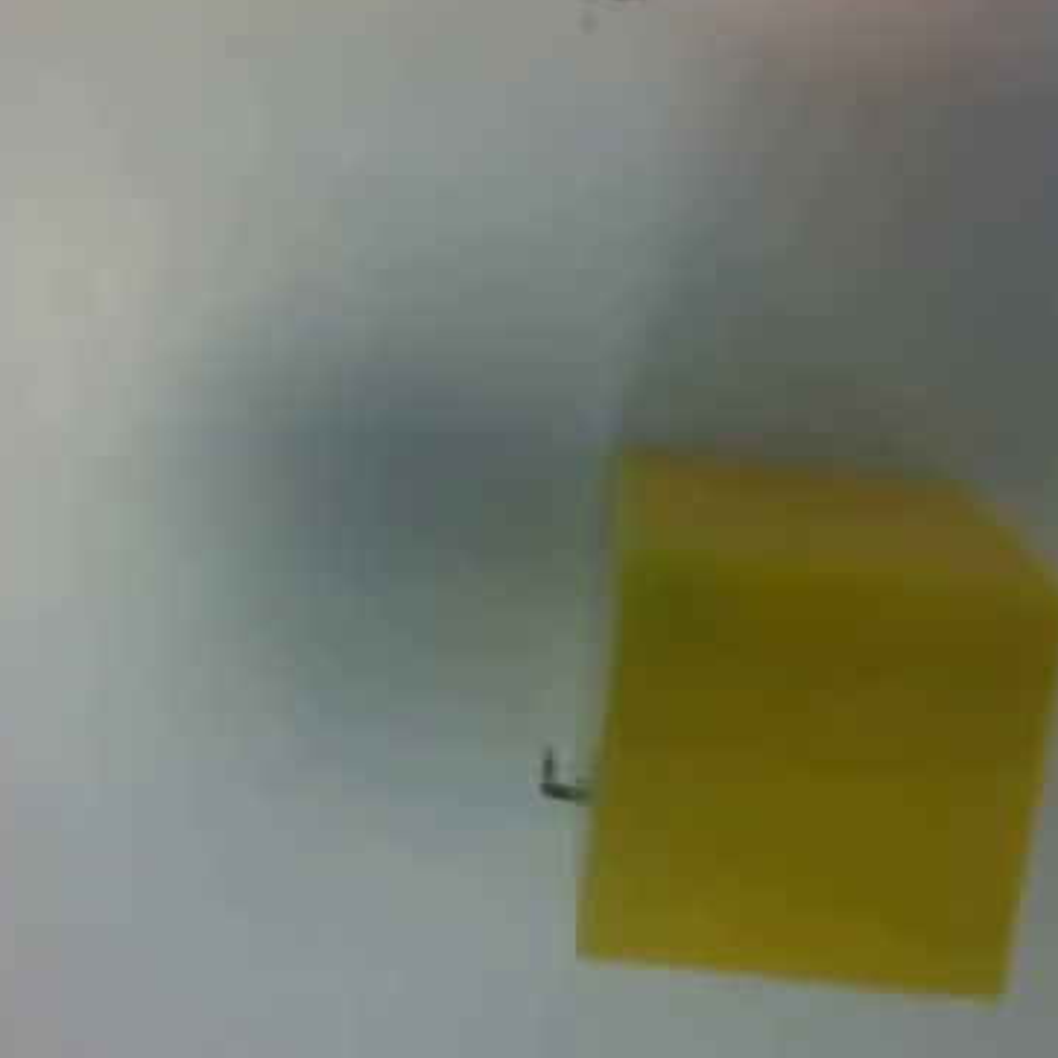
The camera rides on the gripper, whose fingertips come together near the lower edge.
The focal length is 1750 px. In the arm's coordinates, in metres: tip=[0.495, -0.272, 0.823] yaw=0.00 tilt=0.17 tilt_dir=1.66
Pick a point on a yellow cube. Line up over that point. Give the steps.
Yellow cube: at (811, 717)
Spot straight below the gripper: (627, 818)
Offset right in the image ~ 0.016 m
Offset up in the image ~ 0.009 m
Image right, in the arm's axes = (cos(yaw), sin(yaw)) = (cos(0.00), sin(0.00)) = (1.000, 0.000)
Image up, in the arm's axes = (-sin(yaw), cos(yaw)) = (0.000, 1.000)
Move = offset right * image right + offset up * image up = 0.016 * (1.000, 0.000) + 0.009 * (0.000, 1.000) = (0.016, 0.009) m
Goal = tip + move = (0.495, -0.272) + (0.016, 0.009) = (0.511, -0.263) m
Distance to move = sqrt(0.016**2 + 0.009**2) = 0.018 m
Lined up already (within 0.02 m)? 0.018 < 0.02, so yes
